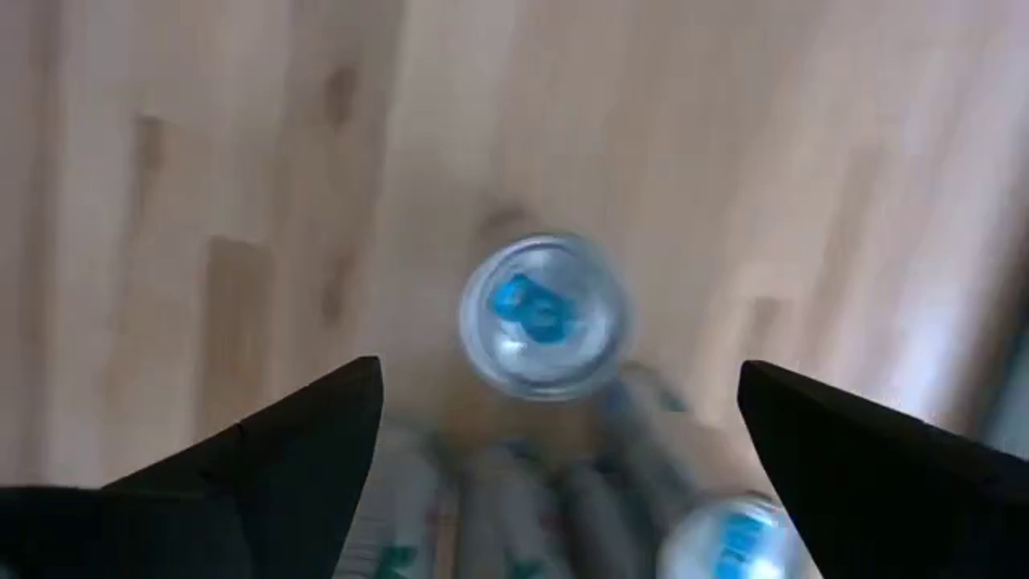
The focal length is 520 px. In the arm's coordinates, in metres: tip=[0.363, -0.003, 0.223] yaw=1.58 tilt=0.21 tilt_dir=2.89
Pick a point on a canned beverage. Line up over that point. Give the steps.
Canned beverage: at (544, 304)
Spot straight below the gripper: (548, 320)
Error right in the image: about -0.002 m
Error up in the image: about 0.004 m
Image right, in the arm's axes = (cos(yaw), sin(yaw)) = (cos(1.58), sin(1.58)) = (-0.009, 1.000)
Image up, in the arm's axes = (-sin(yaw), cos(yaw)) = (-1.000, -0.009)
Move = error right * image right + error up * image up = -0.002 * (-0.009, 1.000) + 0.004 * (-1.000, -0.009) = (-0.004, -0.002) m
Target = tip + move = (0.363, -0.003) + (-0.004, -0.002) = (0.359, -0.005) m
Length of the move = sqrt((-0.004)^2 + (-0.002)^2) = 0.004 m
Lined up to begin with (within 0.02 m)? 0.004 < 0.02, so yes
